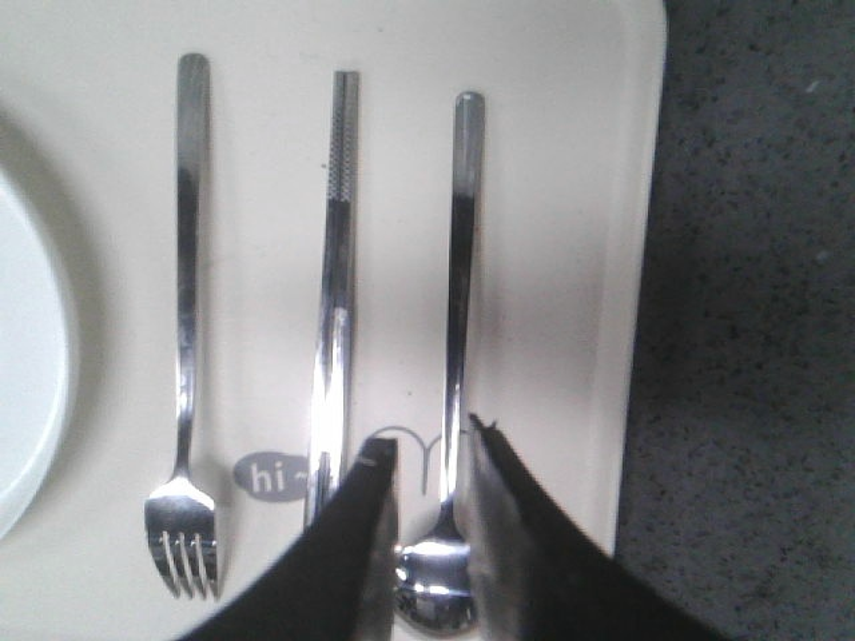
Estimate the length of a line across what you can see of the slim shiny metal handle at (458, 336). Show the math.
Real size ≈ 13.6 cm
Edge pixels: (450, 500), (471, 92)
Apparent size = √((471 − 450)² + (500 − 92)²) = 409 px
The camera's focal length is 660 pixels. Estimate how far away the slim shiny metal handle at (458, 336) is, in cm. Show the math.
Depth = focal length × real size / apparent size = 660 × 13.6 / 409 = 21.9 cm
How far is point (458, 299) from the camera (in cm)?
21.9
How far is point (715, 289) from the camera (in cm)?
21.4
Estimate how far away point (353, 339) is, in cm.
22.3
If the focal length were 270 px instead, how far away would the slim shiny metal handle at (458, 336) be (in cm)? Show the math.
Depth = focal length × real size / apparent size = 270 × 13.6 / 409 = 9.0 cm
